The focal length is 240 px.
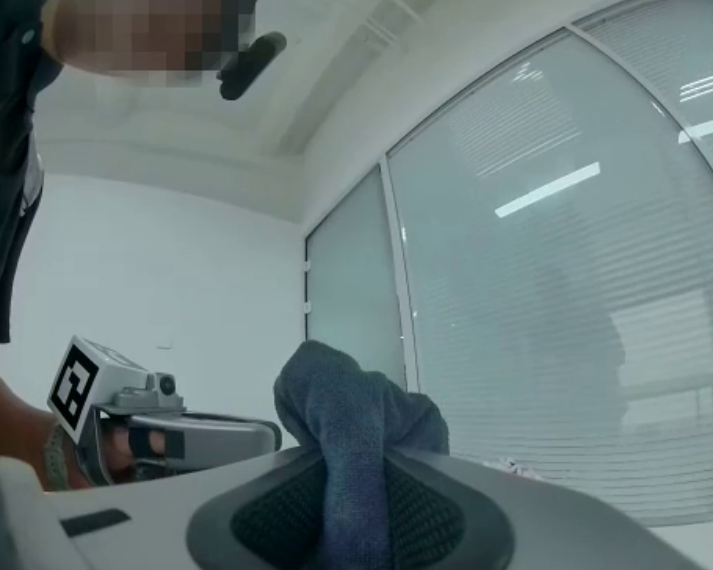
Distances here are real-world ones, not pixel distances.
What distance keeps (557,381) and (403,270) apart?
2.190 ft

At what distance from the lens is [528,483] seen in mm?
46

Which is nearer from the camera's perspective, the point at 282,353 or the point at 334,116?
the point at 282,353

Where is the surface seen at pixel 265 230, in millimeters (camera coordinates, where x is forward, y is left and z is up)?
(1721, 675, 418)

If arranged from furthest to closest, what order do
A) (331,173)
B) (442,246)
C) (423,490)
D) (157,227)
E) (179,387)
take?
1. (331,173)
2. (157,227)
3. (179,387)
4. (442,246)
5. (423,490)

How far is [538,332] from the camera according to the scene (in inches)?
21.18

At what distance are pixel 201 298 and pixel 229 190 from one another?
915mm

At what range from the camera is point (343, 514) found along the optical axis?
0.06 metres

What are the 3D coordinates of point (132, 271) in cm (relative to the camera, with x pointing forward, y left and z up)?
(109.3, 131.3, 13.2)

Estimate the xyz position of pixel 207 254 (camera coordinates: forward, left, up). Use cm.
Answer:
(140.7, 96.4, 22.5)

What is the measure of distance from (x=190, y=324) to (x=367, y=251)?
3.585 ft

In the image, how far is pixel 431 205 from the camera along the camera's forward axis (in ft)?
3.04

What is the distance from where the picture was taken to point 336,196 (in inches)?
59.43

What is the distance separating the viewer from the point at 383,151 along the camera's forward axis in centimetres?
121.7

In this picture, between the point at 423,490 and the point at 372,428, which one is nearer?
the point at 423,490

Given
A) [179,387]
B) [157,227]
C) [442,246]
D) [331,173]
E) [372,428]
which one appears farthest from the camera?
[331,173]

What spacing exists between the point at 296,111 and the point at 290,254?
1228 mm

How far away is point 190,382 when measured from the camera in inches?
42.33

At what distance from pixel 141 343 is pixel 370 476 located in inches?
59.66

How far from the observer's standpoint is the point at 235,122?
6.228 feet

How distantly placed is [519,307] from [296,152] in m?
2.42

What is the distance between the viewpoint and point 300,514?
59 millimetres

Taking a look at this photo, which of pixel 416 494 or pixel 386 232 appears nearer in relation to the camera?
pixel 416 494
